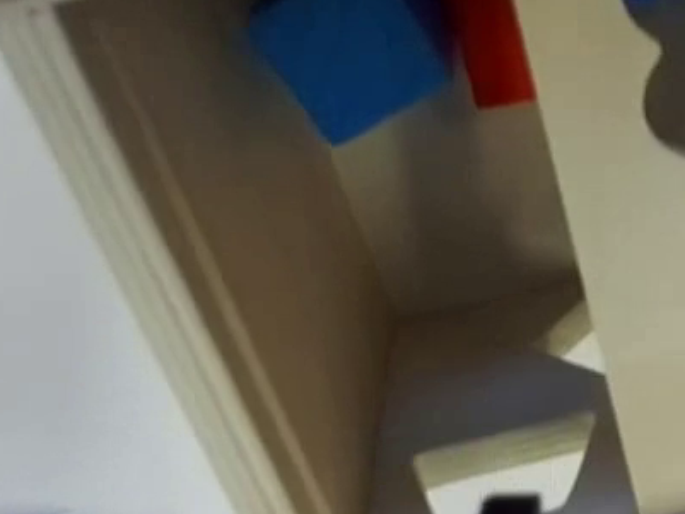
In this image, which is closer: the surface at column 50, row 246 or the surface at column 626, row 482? The surface at column 626, row 482.
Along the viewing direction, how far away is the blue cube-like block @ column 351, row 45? The depth is 0.256m.
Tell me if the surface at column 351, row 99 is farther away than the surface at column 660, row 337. yes
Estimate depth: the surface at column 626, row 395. Maybe 0.214m.
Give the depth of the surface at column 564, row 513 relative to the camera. Looks like 0.236m.
